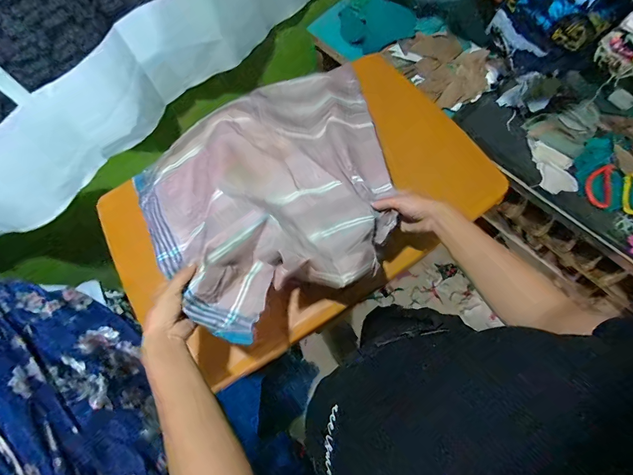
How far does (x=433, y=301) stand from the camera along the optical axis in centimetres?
131.5

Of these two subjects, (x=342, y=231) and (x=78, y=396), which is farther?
(x=78, y=396)

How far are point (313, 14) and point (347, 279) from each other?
3.248 feet

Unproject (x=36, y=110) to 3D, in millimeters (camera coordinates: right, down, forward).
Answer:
(-554, -252, 676)

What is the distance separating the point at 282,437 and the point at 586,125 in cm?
120.7

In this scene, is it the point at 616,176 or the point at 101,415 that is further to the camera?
the point at 616,176

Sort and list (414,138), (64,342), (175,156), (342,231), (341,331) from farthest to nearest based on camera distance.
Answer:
(341,331)
(414,138)
(64,342)
(175,156)
(342,231)

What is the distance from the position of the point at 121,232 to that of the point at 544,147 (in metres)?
0.961

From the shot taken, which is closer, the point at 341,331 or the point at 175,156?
the point at 175,156

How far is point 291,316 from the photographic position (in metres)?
0.599

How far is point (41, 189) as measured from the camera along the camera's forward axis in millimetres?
768

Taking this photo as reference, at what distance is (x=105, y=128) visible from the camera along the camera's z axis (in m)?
0.813

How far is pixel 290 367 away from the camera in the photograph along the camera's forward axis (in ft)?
4.051

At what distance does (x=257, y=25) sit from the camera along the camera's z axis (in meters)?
0.958

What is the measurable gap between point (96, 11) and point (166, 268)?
1.826 ft

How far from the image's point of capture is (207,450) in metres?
0.347

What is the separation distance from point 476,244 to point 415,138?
2.104ft

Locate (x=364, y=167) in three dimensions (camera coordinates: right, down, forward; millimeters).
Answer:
(88, -127, 620)

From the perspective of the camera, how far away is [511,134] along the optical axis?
33.01 inches

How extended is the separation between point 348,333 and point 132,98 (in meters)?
1.021

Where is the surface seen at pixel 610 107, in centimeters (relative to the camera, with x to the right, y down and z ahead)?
(74.7, -33.0, 86.7)

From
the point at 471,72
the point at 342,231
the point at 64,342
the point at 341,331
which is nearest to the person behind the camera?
the point at 342,231

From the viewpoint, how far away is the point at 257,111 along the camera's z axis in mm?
645
